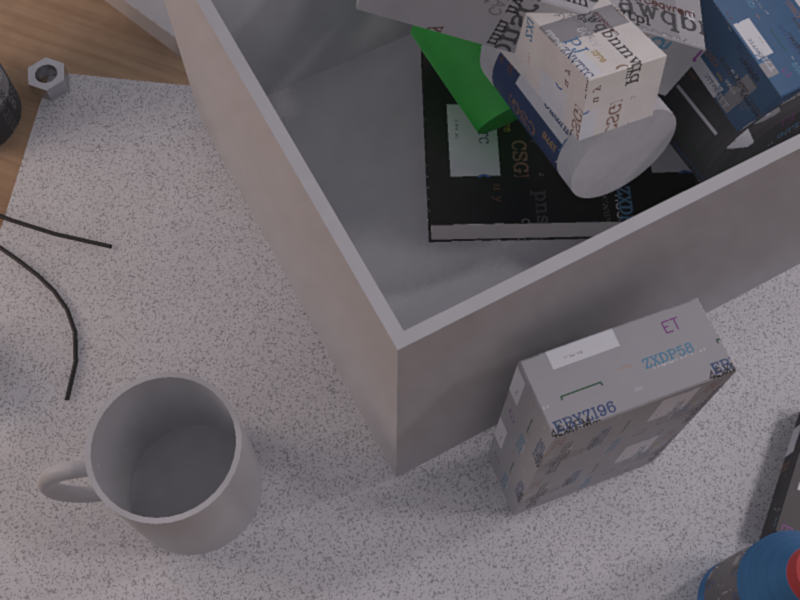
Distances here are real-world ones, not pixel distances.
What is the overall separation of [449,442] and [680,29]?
0.890ft

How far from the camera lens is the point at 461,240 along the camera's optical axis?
0.68 metres

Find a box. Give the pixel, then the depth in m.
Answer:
(605, 404), 0.461 m

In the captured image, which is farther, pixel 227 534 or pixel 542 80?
pixel 227 534

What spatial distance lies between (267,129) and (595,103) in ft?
0.52

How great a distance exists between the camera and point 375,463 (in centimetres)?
62.2

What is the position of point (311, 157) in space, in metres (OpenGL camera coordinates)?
(-0.063, 0.101, -0.709)

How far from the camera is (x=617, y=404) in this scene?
0.46 meters

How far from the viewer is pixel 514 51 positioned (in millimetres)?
529

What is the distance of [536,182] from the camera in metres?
0.67

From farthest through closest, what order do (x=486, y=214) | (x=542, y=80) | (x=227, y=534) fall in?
(x=486, y=214)
(x=227, y=534)
(x=542, y=80)

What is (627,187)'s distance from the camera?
672 millimetres

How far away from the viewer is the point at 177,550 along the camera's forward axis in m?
0.59

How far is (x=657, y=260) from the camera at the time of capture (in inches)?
19.65

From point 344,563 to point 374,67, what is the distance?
1.183 feet

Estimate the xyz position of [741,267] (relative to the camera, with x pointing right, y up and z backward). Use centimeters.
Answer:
(20.7, 2.0, -60.3)

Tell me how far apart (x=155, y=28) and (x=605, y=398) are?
1.517 feet

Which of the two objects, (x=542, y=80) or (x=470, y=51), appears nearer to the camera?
(x=542, y=80)
